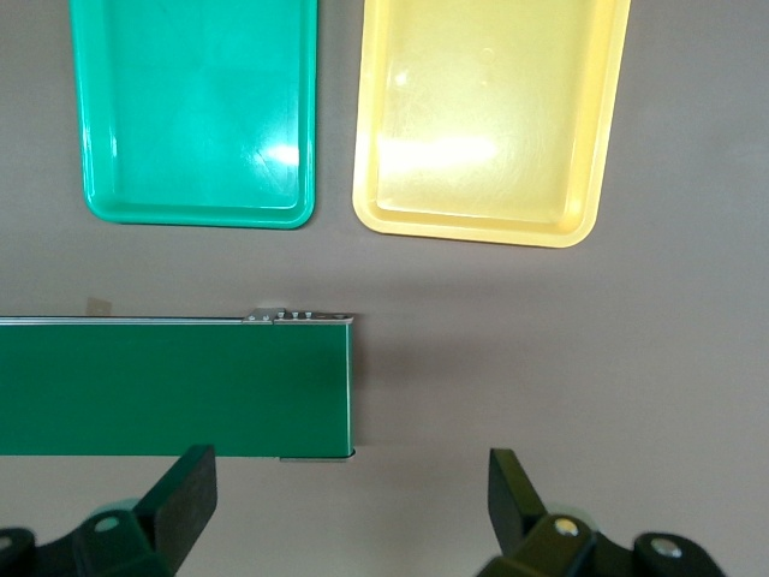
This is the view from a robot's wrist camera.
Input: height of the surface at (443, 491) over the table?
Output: about 0.0 in
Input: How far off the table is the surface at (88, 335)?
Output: about 2.8 in
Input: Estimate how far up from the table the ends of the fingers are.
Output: about 15.1 in
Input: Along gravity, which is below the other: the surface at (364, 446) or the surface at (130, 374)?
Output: the surface at (364, 446)
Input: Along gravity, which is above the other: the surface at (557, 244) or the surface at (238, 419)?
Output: the surface at (238, 419)
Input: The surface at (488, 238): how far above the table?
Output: about 0.6 in
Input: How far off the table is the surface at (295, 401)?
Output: about 2.6 in
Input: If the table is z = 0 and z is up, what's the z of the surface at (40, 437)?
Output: about 2.8 in
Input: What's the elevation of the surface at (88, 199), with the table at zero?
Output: about 0.9 in
